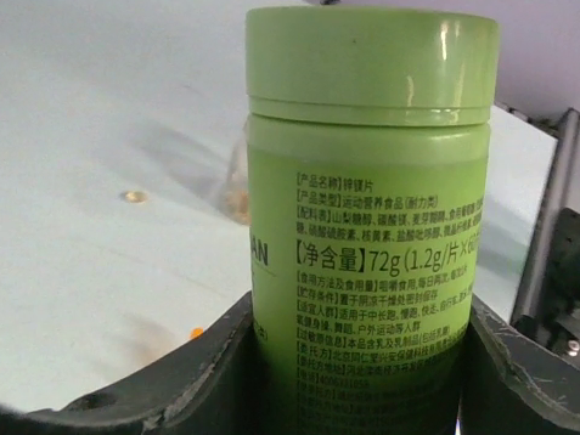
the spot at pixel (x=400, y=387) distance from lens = 4.0 inches
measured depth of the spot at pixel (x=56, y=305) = 15.7 inches
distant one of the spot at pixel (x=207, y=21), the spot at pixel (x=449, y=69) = the spot at pixel (x=207, y=21)
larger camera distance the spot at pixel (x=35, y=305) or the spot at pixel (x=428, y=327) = the spot at pixel (x=35, y=305)
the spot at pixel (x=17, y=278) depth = 16.0 inches
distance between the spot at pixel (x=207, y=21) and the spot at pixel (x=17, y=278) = 14.5 inches
